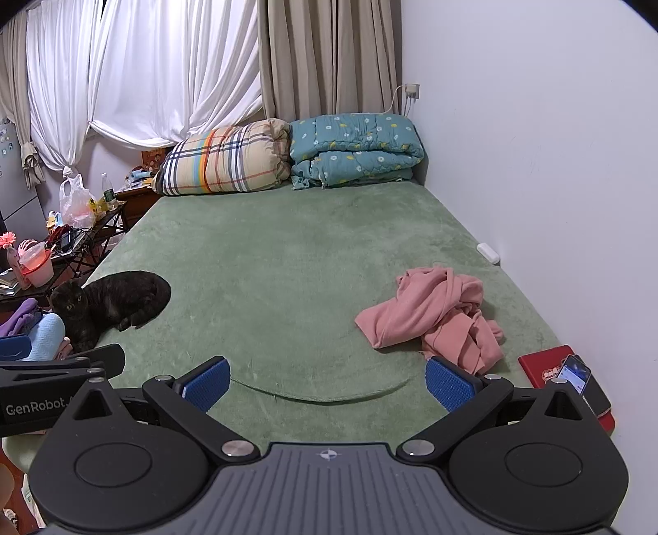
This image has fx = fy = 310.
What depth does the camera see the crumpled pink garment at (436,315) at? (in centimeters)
57.5 centimeters
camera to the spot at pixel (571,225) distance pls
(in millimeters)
559 millimeters
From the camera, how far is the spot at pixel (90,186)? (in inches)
72.4 inches
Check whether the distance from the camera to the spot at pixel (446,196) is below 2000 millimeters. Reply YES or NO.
YES
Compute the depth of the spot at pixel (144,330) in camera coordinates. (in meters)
0.655 meters
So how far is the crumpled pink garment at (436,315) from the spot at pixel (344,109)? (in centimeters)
159.7 centimeters
